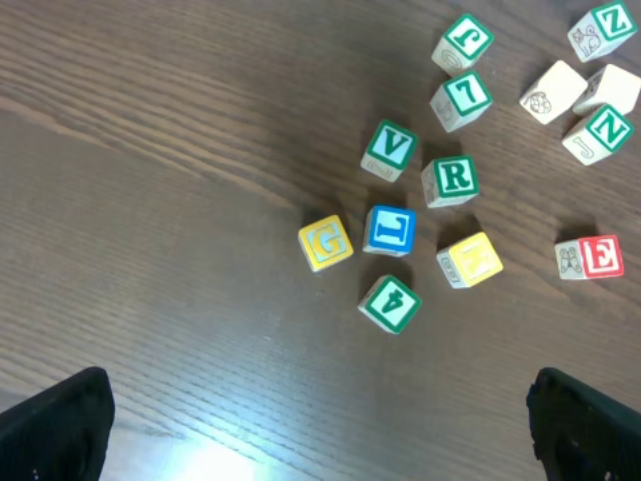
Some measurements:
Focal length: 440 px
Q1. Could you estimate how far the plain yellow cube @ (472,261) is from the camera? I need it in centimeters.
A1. 30.6

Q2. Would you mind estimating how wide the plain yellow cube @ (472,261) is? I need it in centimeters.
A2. 3.9

